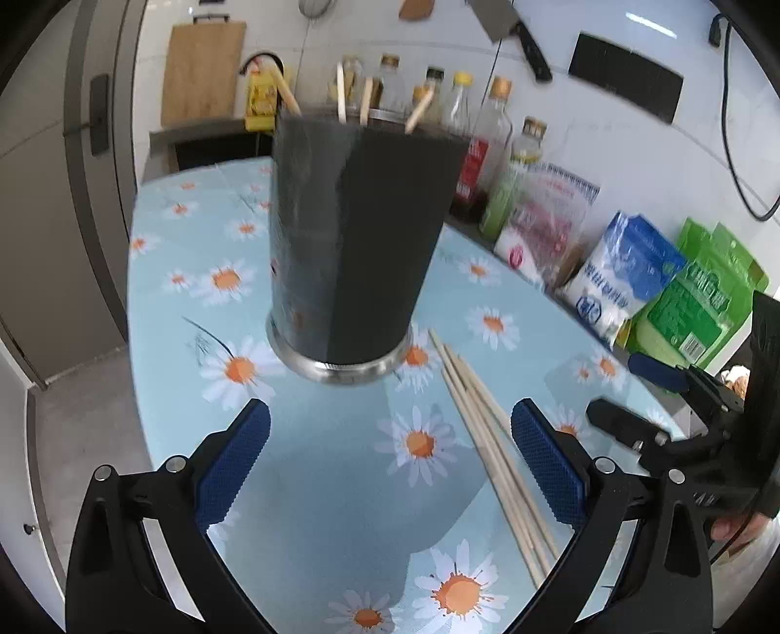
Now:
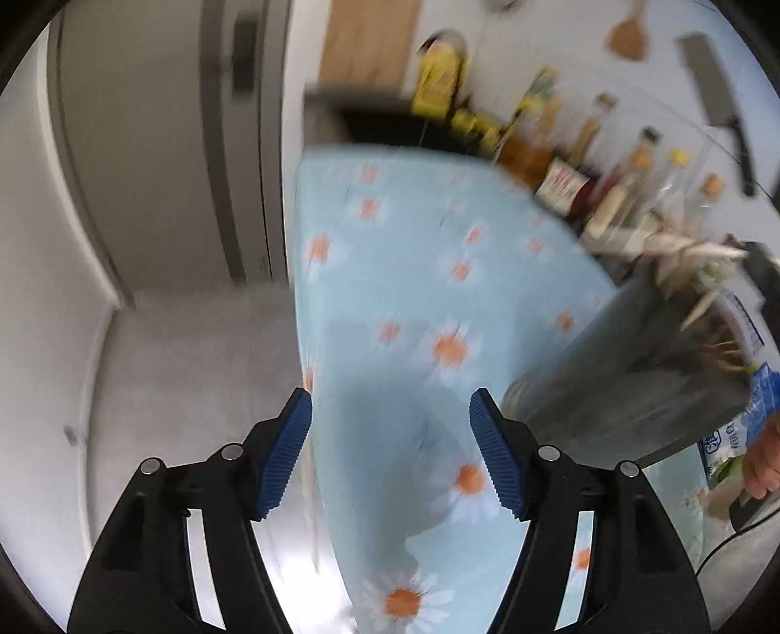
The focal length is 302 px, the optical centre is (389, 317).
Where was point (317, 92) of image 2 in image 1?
[161, 134]
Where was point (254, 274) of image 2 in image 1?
hidden
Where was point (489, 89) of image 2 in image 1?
[311, 91]
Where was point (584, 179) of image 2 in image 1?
hidden
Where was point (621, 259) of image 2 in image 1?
hidden
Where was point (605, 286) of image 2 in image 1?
hidden
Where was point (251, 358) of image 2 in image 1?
hidden
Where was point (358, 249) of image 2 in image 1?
[166, 236]
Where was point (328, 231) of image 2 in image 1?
[146, 231]
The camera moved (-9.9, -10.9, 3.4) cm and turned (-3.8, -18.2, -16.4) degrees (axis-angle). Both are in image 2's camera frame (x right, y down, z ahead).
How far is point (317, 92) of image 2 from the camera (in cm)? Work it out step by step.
Match in image 1: (161, 134)
Lens distortion: too large to triangulate
Depth: about 70.0 cm
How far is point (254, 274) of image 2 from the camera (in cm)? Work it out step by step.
Match in image 1: hidden, so can't triangulate
Depth: about 127.9 cm
